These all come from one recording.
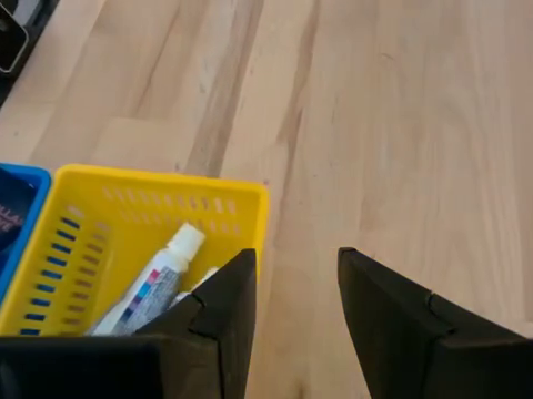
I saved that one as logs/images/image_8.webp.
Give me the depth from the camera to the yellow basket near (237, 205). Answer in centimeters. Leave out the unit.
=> 18.4
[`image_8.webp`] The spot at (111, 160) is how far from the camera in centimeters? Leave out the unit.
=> 25.0
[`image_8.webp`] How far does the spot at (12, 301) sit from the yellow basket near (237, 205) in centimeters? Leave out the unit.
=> 11.1
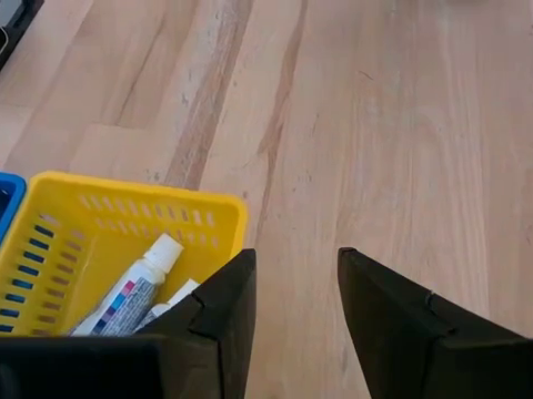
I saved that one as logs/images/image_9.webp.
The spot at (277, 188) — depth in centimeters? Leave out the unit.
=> 24.0
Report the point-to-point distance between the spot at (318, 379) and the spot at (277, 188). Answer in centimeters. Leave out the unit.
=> 11.6
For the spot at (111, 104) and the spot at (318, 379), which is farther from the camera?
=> spot at (111, 104)
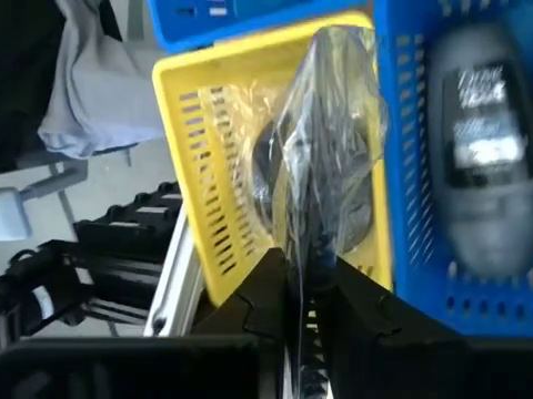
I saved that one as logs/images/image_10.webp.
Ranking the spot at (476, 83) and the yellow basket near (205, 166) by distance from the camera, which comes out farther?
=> yellow basket near (205, 166)
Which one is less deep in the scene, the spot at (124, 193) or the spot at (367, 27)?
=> spot at (367, 27)
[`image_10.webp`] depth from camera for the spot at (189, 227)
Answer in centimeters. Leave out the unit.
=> 22.3
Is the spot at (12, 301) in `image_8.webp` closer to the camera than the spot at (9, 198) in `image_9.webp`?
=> yes
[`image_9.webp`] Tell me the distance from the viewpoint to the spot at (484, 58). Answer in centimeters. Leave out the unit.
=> 28.6
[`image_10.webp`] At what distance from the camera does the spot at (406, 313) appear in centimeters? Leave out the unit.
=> 6.6
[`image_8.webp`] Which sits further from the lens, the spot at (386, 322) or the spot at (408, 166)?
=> spot at (408, 166)
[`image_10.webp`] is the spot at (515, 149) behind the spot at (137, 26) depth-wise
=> no
